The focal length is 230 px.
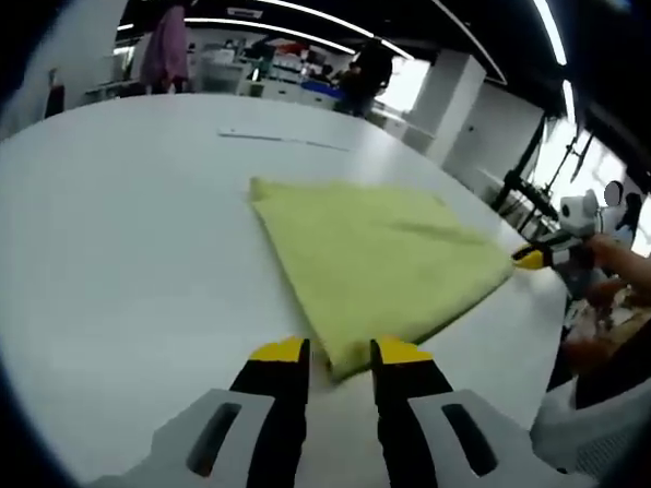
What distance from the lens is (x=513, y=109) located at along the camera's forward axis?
118.40 inches

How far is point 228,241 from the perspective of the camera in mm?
181

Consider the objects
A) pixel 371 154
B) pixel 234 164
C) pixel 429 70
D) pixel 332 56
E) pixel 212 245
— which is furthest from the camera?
pixel 332 56

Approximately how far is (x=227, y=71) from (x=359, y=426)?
2.361 metres

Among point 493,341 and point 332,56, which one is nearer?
point 493,341

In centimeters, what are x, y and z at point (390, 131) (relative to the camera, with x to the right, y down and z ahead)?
(84.3, -148.9, 272.5)

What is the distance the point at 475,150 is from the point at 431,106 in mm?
1400

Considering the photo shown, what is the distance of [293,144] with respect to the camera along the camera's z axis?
414 mm

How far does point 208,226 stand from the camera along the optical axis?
185mm

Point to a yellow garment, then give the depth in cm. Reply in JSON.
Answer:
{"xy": [386, 247], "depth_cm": 22.5}

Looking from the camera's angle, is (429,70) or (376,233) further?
(429,70)

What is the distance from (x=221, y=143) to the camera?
33.1cm

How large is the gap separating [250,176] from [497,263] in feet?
1.240

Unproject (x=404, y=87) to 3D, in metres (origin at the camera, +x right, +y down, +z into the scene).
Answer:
(1.765, -3.594, 4.217)

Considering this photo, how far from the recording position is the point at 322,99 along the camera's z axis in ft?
7.032

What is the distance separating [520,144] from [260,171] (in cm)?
525.1

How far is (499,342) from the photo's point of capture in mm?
174

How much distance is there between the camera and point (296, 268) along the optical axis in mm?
175

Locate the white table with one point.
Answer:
(122, 258)
